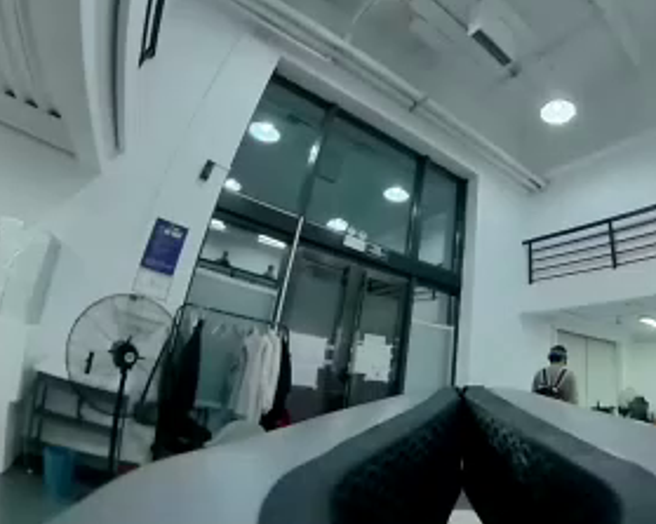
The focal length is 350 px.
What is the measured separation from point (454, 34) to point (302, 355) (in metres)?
4.445

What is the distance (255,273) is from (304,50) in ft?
9.552

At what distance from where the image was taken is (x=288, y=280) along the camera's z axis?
164.93 inches

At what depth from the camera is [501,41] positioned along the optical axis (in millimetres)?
3383

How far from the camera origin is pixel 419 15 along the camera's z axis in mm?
3797

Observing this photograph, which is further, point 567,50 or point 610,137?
point 610,137

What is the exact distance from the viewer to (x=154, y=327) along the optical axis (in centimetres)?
322.4

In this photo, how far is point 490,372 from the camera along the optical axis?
5.052 m

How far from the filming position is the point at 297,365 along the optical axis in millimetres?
4138

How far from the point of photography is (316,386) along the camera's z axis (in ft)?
13.772

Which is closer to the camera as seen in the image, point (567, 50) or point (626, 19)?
point (626, 19)

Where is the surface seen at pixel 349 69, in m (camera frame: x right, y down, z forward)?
(0.159, -2.546, 4.401)

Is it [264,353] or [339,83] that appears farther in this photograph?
[339,83]

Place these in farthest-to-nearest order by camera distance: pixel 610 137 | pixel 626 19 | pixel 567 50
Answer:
pixel 610 137
pixel 567 50
pixel 626 19

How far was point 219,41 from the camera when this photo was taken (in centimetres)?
388.9

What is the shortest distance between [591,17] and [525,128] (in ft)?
8.270

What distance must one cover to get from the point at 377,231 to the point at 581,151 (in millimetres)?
4587

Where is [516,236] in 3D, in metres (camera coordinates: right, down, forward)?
(3.403, -0.434, 5.876)

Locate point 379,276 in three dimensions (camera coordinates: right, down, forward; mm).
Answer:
(681, 197, 4825)

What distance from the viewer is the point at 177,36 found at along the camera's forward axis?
11.985 ft

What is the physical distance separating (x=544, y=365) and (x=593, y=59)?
5.566 metres

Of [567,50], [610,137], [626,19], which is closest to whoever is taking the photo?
[626,19]

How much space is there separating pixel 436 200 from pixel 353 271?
7.036ft
